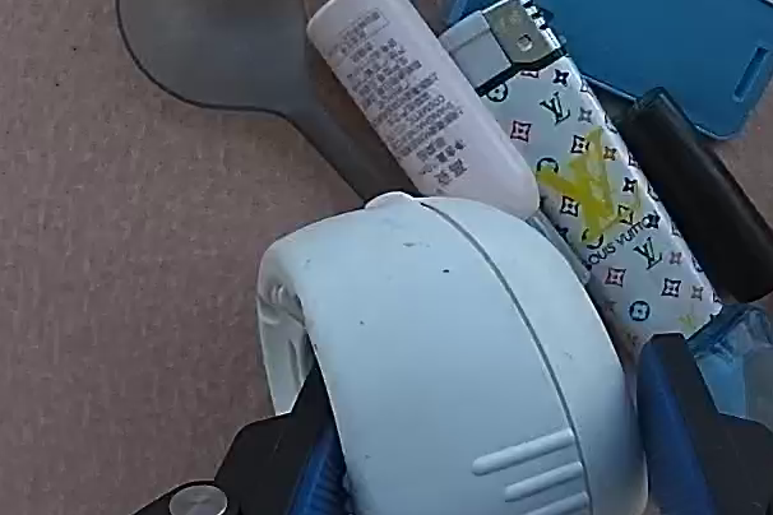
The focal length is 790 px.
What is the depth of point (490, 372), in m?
0.099
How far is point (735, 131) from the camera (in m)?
0.183
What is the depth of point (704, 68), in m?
0.176
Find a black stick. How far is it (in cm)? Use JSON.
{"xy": [699, 189], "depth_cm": 16.5}
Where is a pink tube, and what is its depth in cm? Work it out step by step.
Pixel: (413, 100)
Opposite edges: (385, 146), (471, 83)
Apparent span = sqrt((471 - 385)^2 + (146 - 83)^2) = 107 px
True span: about 2.0 cm
Depth = focal length * true span / apparent span = 790 * 2.0 / 107 = 14.8 cm
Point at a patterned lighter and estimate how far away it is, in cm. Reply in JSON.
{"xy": [586, 172], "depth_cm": 15.6}
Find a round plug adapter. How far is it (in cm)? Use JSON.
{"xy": [450, 389], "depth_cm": 9.7}
